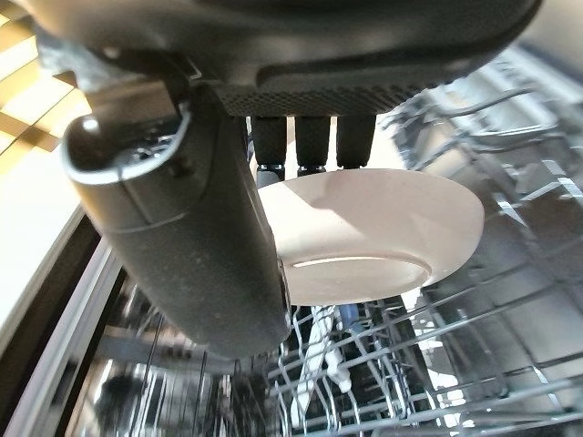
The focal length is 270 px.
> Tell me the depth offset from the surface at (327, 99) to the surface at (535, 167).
~166 millimetres.
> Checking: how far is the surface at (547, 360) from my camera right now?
~210 millimetres.
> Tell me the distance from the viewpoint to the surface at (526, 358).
~219 millimetres.
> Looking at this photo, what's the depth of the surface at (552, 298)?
~212 millimetres.
